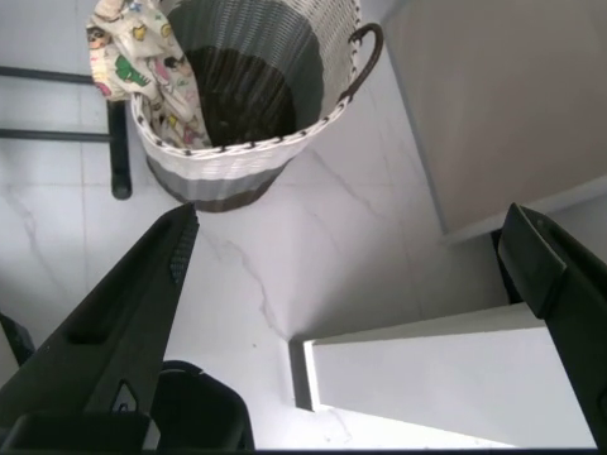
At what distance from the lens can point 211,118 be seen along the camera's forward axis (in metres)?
1.04

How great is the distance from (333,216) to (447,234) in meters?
0.41

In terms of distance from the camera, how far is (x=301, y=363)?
3.197ft

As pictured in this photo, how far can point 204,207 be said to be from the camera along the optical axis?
916mm

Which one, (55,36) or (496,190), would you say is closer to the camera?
(55,36)

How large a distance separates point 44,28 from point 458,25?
1.07m

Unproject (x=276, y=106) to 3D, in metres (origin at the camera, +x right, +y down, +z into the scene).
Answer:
(-0.068, -0.305, 1.036)

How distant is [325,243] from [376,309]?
229 millimetres

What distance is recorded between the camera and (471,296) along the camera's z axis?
4.190 ft

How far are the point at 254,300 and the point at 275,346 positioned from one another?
0.12 metres

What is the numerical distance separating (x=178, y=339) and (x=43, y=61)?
680 millimetres

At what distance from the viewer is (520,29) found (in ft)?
3.34

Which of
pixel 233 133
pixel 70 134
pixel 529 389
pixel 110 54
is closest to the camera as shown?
pixel 529 389

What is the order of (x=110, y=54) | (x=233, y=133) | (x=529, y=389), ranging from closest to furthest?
(x=529, y=389)
(x=110, y=54)
(x=233, y=133)

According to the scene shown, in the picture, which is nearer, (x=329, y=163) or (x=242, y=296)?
(x=242, y=296)

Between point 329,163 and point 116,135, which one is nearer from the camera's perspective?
point 116,135

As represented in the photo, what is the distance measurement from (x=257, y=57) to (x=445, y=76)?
0.59 m

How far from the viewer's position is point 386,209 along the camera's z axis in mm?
1214

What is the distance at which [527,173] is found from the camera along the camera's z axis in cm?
104.0

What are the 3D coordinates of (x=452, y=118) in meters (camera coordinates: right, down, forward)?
(0.449, -0.331, 1.216)

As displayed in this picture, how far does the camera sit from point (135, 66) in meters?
0.52

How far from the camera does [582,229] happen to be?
40.36 inches

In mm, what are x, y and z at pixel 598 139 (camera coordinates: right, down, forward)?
(671, -200, 894)
